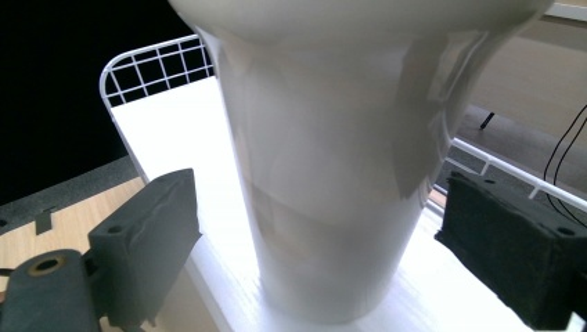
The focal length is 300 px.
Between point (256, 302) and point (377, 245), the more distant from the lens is point (256, 302).
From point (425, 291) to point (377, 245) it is 76 mm.
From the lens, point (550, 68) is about 1524 mm away.
